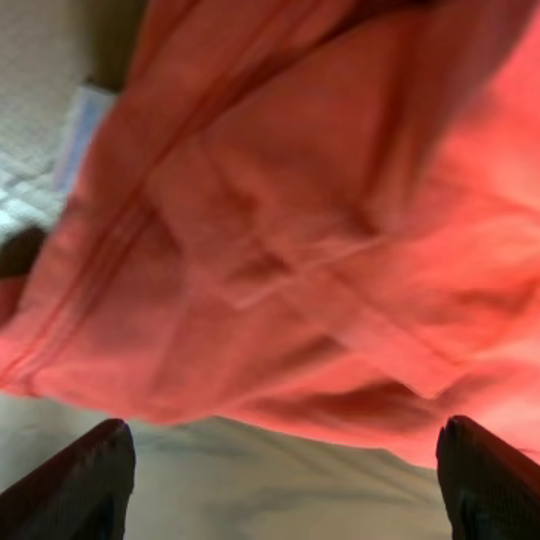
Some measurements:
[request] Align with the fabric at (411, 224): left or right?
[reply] Right, that's it.
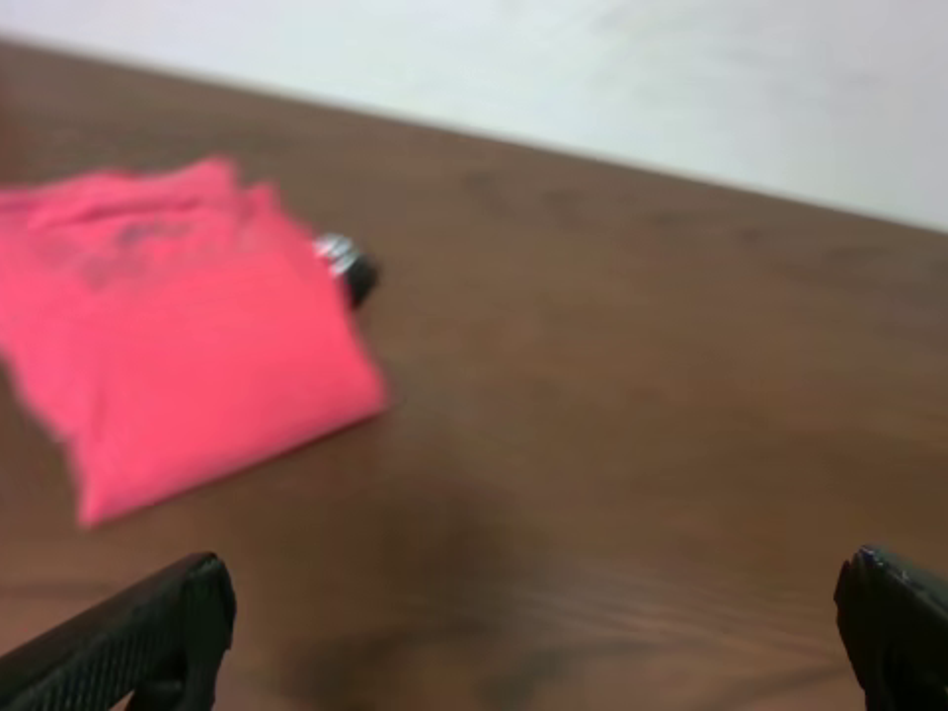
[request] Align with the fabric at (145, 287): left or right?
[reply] Left, that's it.
